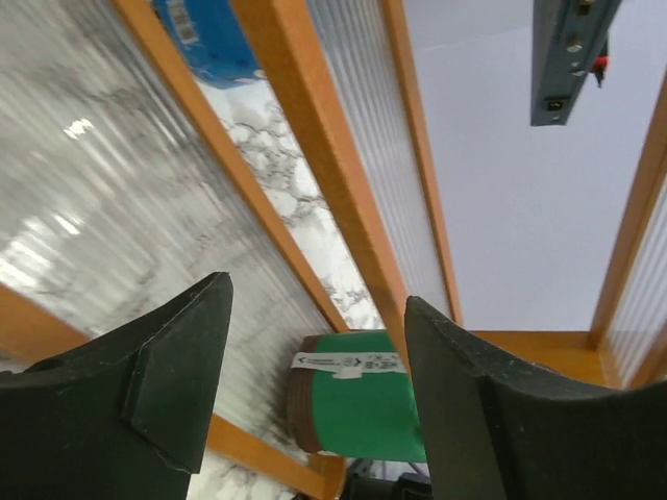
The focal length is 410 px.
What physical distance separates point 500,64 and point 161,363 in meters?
0.905

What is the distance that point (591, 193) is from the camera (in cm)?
73.5

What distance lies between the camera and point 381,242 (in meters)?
0.156

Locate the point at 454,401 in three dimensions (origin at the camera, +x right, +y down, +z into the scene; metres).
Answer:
(0.025, 0.031, 0.085)

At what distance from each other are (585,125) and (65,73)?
821mm

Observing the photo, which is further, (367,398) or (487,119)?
(487,119)

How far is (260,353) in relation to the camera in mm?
356

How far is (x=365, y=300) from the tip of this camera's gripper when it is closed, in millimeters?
504

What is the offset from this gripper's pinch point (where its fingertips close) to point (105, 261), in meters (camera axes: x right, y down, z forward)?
(-0.118, -0.015, 0.069)

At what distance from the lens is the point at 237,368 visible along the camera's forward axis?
0.324 m

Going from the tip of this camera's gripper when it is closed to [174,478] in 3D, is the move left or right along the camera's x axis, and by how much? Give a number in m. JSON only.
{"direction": "left", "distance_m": 0.030}

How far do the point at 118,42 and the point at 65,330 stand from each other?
0.165 meters

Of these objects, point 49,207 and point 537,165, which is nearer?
point 49,207

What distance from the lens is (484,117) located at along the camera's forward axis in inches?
32.01

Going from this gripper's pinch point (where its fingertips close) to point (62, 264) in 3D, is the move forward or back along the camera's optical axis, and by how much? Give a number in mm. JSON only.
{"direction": "forward", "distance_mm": 46}

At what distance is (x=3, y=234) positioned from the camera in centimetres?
17.3

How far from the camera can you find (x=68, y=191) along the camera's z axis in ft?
0.657

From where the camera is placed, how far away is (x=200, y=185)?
29.4 cm

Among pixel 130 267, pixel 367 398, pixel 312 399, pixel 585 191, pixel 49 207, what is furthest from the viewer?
pixel 585 191

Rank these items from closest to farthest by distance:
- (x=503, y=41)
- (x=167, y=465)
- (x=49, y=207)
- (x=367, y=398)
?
(x=167, y=465) → (x=49, y=207) → (x=367, y=398) → (x=503, y=41)

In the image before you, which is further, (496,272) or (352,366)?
(496,272)

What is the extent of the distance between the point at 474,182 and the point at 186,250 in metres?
0.667

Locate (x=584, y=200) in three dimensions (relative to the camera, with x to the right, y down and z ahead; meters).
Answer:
(0.453, -0.100, 0.739)

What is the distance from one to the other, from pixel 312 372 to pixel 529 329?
544 millimetres

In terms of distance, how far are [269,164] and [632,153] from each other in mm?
682

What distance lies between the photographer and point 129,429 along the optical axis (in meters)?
0.073

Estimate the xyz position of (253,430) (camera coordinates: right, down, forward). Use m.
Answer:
(-0.069, 0.147, 0.339)
